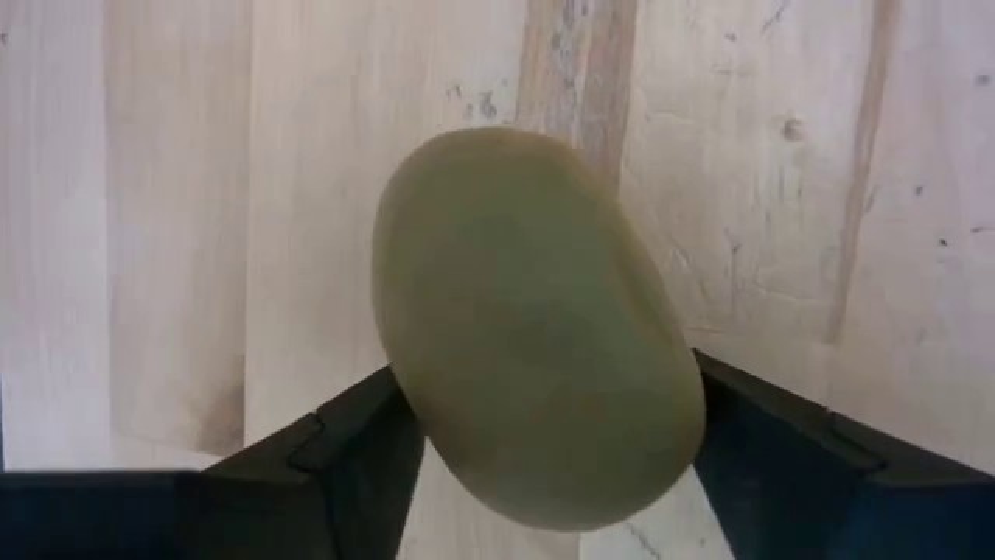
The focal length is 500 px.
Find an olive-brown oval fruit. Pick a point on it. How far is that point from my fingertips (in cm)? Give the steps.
Where the fingertips would meet: pixel (548, 368), depth ≈ 10.9 cm
Olive-brown oval fruit: pixel (540, 357), depth ≈ 7.3 cm
Forward = object depth - fingertip depth = 7.3 - 10.9 = -3.6 cm
Right of the fingertips ≈ -0.5 cm
Down from the fingertips ≈ -0.8 cm
Straight-line distance = √(forward² + right² + down²) = √((-3.6)² + (-0.5)² + (-0.8)²) = 3.7 cm
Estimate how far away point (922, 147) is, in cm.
9.4
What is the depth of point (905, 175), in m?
0.095
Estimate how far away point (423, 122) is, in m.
0.119
